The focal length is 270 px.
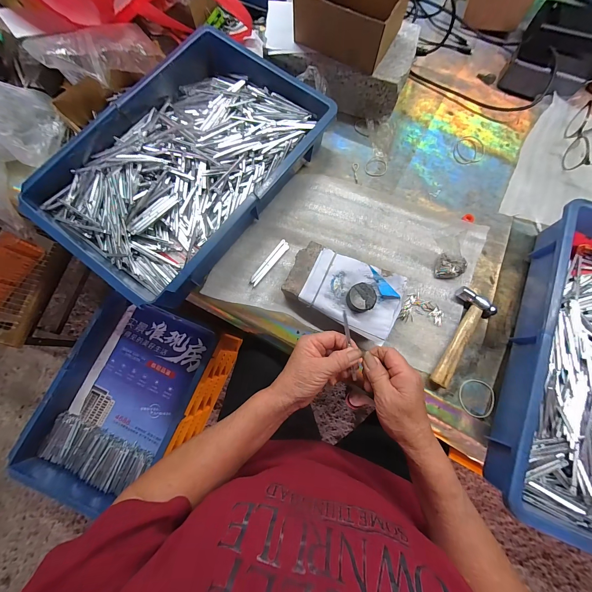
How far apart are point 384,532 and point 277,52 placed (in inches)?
25.58

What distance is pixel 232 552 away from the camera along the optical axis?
192 millimetres

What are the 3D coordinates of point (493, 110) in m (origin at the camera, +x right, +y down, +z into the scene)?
(0.374, -0.352, 0.504)

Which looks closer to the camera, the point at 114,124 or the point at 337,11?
the point at 337,11

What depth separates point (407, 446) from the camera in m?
0.274

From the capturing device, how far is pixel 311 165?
1.602 feet

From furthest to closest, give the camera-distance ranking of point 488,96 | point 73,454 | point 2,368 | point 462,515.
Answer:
1. point 2,368
2. point 73,454
3. point 488,96
4. point 462,515

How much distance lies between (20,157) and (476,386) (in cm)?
82.4

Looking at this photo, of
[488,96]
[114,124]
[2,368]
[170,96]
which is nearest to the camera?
[114,124]

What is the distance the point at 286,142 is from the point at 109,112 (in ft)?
0.903

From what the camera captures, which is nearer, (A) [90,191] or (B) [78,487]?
(A) [90,191]

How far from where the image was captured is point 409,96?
51.4cm

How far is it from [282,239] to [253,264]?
0.064m

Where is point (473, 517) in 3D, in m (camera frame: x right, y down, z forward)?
(0.171, 0.214, 0.257)

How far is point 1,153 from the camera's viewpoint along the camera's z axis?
44.9cm

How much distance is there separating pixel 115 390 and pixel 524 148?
3.242ft

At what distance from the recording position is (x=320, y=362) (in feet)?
0.987

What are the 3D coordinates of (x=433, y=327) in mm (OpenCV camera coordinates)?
(215, 49, 417)

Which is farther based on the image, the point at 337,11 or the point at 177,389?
the point at 177,389

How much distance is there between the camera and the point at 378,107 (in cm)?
47.4

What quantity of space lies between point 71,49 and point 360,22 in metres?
0.410

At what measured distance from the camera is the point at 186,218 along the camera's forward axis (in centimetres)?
44.0

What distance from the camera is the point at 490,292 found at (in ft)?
1.398
